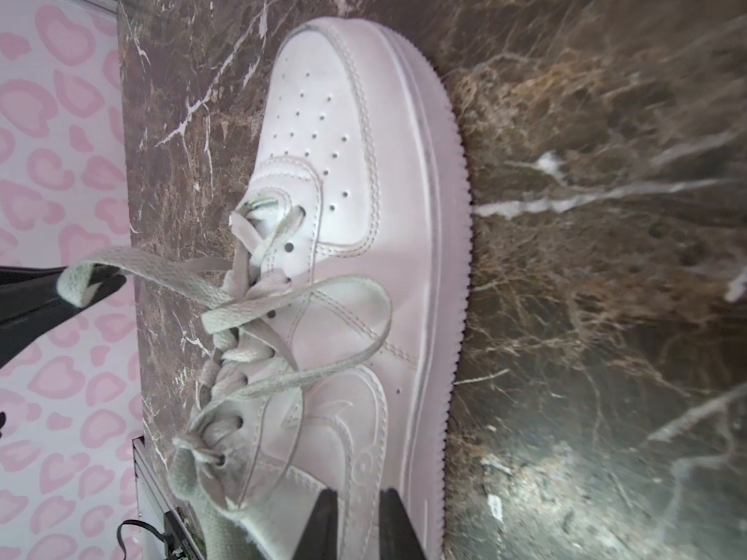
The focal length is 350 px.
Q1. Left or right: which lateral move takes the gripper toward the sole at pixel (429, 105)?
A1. right

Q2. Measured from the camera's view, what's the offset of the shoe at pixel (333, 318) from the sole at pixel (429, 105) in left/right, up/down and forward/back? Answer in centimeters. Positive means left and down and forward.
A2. (+3.8, +8.1, -0.8)

